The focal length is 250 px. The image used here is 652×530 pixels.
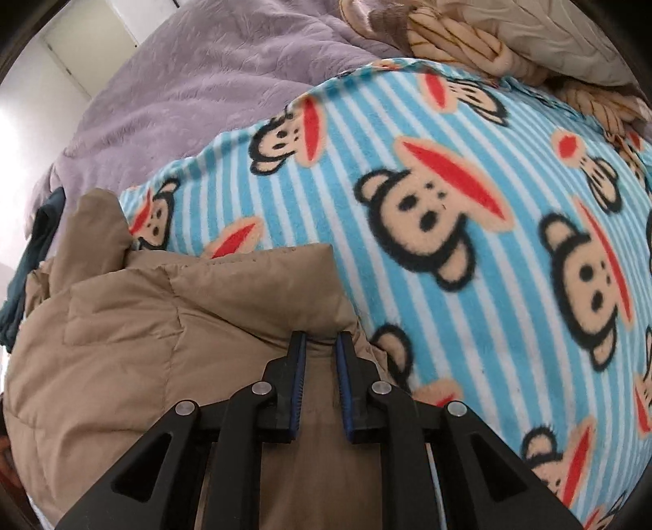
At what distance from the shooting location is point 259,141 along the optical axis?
0.186 metres

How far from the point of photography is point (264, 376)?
0.089m

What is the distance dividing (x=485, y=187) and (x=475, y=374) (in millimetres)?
93

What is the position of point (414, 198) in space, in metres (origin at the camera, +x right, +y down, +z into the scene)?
(0.051, -0.042, 0.123)

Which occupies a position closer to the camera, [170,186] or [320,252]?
[320,252]

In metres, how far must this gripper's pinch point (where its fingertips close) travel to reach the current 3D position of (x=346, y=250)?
0.053

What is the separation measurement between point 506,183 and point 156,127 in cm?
43.0

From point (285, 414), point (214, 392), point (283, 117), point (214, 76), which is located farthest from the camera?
point (214, 76)

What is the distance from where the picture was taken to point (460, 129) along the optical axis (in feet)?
0.388

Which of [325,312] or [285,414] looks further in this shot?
[325,312]

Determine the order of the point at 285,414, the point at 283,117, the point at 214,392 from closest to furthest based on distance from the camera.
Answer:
the point at 285,414
the point at 214,392
the point at 283,117

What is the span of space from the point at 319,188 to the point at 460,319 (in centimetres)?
11.1

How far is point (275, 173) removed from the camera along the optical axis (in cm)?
16.6

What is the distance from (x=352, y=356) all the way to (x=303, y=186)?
11.1 cm

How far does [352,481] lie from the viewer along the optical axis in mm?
74

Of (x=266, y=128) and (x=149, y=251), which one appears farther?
(x=266, y=128)

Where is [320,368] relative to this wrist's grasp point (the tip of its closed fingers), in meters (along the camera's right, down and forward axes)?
(-0.001, 0.004, -0.020)

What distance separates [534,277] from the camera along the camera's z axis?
0.284ft

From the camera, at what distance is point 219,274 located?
0.386 ft

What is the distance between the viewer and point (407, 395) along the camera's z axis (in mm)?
73

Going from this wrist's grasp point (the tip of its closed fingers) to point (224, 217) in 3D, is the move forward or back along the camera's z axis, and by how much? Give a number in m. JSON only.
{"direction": "forward", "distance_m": 0.034}

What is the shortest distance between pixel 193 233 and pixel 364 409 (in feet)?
0.523

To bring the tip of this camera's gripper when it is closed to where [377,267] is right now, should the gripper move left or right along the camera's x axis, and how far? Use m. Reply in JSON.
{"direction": "right", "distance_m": 0.028}

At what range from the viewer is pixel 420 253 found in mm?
115

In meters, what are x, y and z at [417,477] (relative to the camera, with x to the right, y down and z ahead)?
(0.024, 0.049, 0.044)

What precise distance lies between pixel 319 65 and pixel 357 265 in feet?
0.723

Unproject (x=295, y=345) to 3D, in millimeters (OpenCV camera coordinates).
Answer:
(-10, 29, 105)
